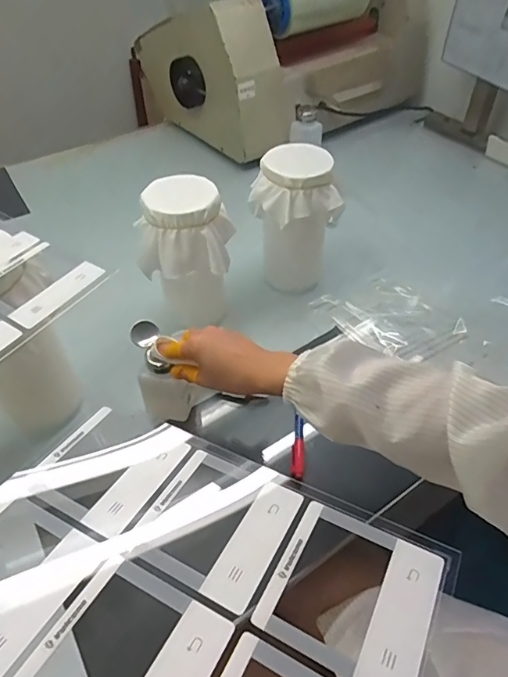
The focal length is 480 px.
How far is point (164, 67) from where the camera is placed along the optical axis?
1.056m

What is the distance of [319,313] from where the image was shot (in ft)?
2.399

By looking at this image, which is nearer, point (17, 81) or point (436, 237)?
point (436, 237)

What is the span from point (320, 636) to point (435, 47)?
109.2 cm

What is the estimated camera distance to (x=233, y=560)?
29.1 centimetres

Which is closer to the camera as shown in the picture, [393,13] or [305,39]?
[393,13]

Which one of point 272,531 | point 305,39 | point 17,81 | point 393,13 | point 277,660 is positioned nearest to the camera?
point 277,660

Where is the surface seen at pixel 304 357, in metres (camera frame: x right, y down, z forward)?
(0.049, 0.018, 0.460)

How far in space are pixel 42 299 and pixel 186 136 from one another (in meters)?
0.762

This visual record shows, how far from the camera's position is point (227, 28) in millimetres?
840

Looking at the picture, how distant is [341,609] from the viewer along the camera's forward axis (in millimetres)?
524

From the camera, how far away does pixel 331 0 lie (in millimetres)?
1112

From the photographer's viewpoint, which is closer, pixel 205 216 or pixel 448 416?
pixel 448 416

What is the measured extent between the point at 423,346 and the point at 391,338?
0.055 m

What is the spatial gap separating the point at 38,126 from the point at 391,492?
6.456 feet

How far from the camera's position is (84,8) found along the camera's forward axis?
1.664 metres

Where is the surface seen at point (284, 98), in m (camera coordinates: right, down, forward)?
(0.061, -0.488, 0.970)

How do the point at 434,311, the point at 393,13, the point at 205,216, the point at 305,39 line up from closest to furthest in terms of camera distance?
1. the point at 205,216
2. the point at 434,311
3. the point at 393,13
4. the point at 305,39

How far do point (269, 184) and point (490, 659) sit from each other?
1.882ft

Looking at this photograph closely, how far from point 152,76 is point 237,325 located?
2.407ft

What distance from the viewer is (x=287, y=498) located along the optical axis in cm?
32.8

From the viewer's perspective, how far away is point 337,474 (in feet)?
2.085

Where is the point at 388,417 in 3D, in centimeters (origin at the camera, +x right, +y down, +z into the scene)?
(11.2, 6.6, 39.9)
